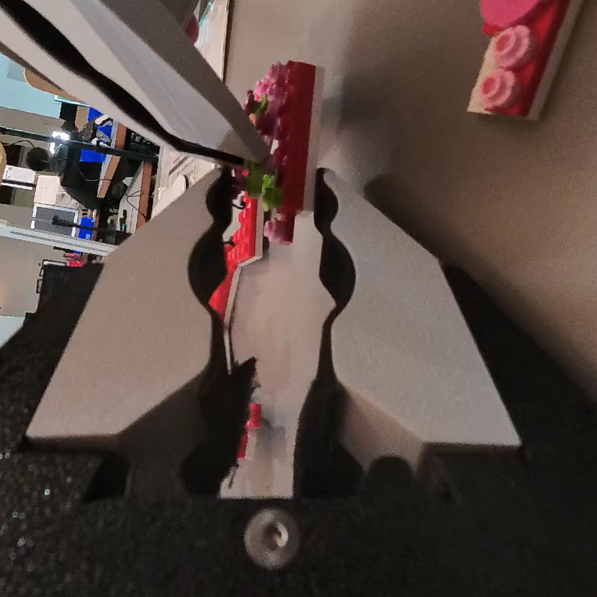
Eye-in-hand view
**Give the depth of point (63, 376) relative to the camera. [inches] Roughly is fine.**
3

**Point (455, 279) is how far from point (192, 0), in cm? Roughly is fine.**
9

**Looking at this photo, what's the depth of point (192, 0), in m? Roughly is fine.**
0.11

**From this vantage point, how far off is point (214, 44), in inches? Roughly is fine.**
13

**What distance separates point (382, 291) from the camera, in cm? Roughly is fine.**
9

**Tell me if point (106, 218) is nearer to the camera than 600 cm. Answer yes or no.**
yes

